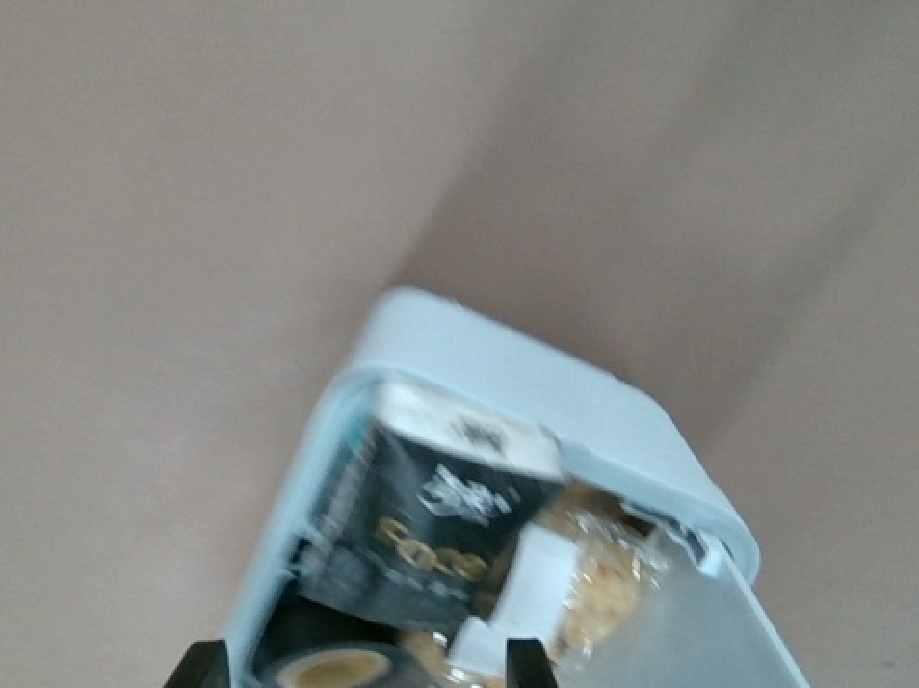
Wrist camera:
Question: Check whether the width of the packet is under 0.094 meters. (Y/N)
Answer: Y.

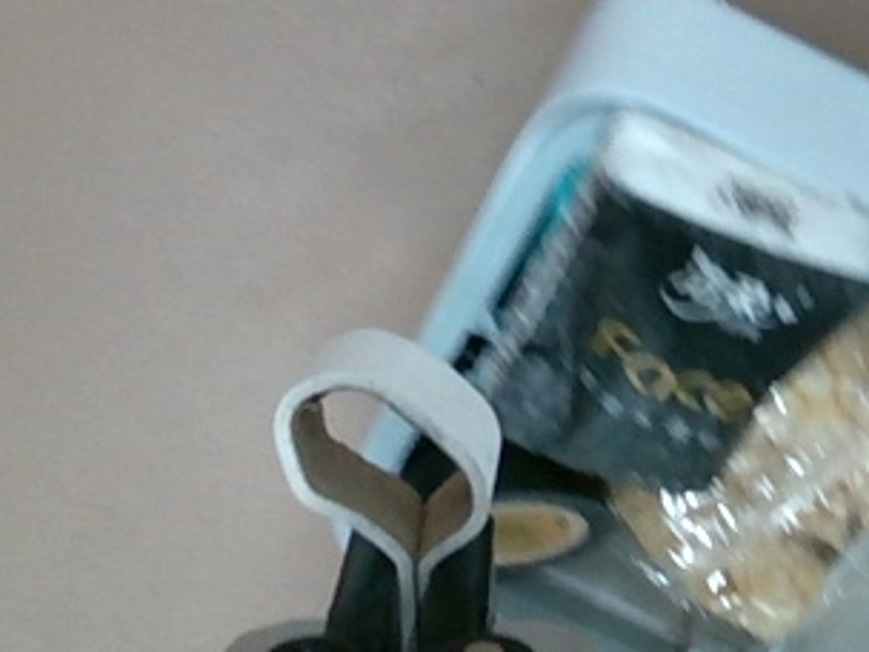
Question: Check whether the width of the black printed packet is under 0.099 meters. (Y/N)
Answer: Y.

